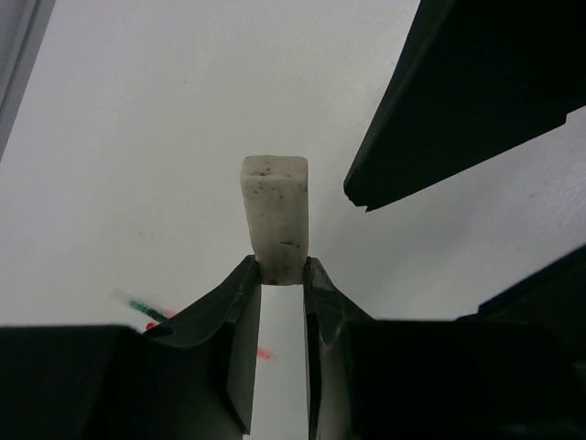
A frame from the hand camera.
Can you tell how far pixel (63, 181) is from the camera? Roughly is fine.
43 centimeters
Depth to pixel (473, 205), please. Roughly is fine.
33 centimeters
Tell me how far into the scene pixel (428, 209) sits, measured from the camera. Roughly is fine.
34 centimeters
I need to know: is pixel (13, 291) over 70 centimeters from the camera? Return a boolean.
false
